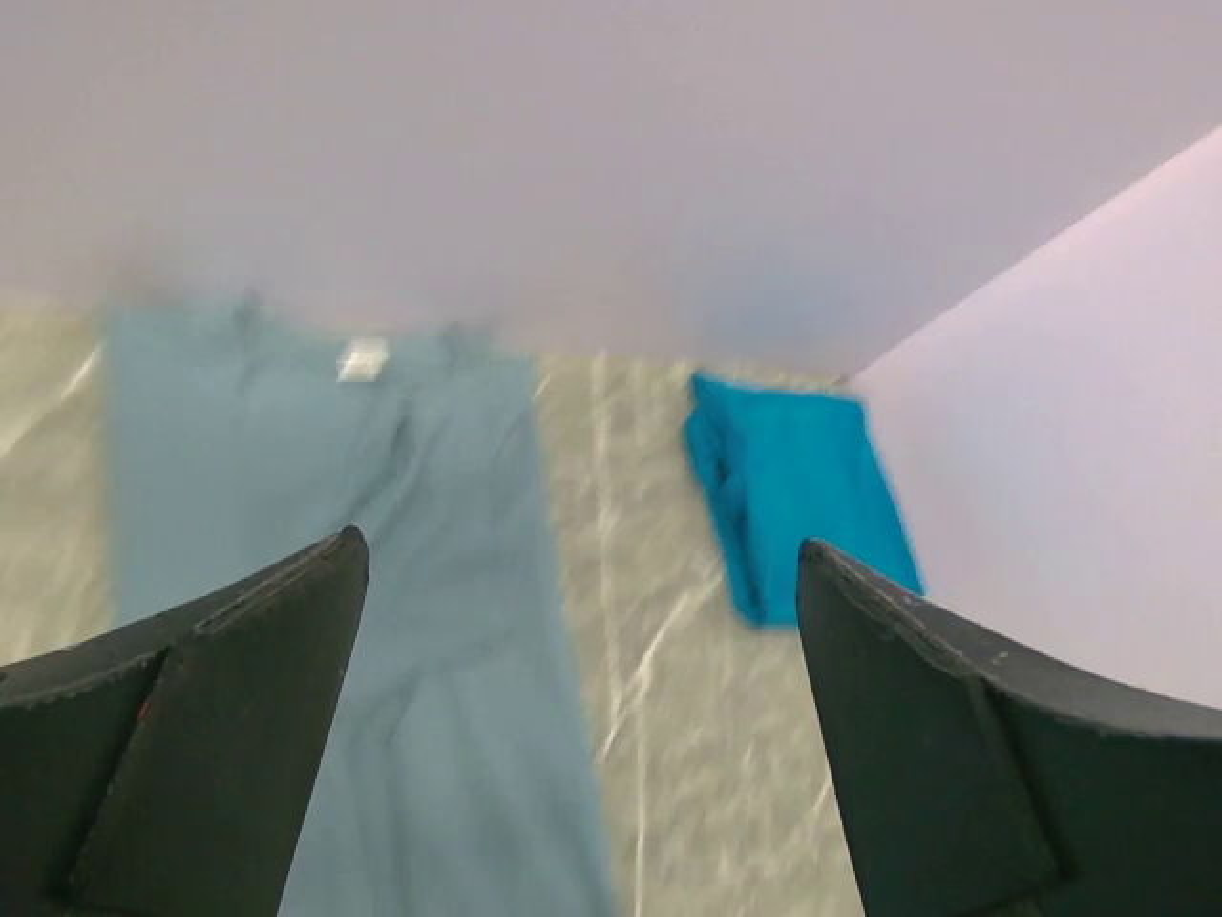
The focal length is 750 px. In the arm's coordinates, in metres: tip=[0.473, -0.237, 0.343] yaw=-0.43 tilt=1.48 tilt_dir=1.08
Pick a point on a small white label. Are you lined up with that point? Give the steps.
Small white label: pixel (363, 362)
Spot straight below the gripper: (262, 788)
Error right in the picture ≈ -0.003 m
Error up in the picture ≈ 0.280 m
Picture right, in the arm's axes = (cos(yaw), sin(yaw)) = (cos(-0.43), sin(-0.43)) = (0.909, -0.417)
Picture up, in the arm's axes = (-sin(yaw), cos(yaw)) = (0.417, 0.909)
Move = error right * picture right + error up * picture up = -0.003 * (0.909, -0.417) + 0.280 * (0.417, 0.909) = (0.114, 0.256) m
Target = tip + move = (0.473, -0.237) + (0.114, 0.256) = (0.587, 0.019) m
Distance to move = sqrt(0.114^2 + 0.256^2) = 0.280 m
Lined up (within 0.02 m)? 0.280 >= 0.02, so no
